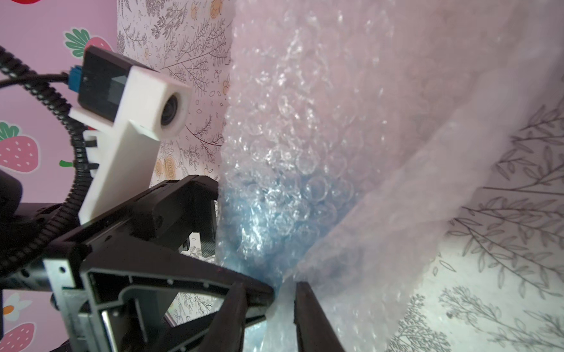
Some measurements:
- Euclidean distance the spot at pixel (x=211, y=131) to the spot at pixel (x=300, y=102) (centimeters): 18.8
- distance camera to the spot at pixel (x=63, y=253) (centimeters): 9.3
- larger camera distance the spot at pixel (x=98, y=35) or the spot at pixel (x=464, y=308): spot at pixel (x=98, y=35)
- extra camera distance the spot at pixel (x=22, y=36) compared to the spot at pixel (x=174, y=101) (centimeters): 26.4
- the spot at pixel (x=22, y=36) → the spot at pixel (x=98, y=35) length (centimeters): 12.1
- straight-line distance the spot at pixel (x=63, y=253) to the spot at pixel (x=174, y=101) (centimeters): 8.4
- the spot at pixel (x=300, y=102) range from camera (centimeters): 8.4
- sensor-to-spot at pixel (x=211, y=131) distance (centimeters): 24.8
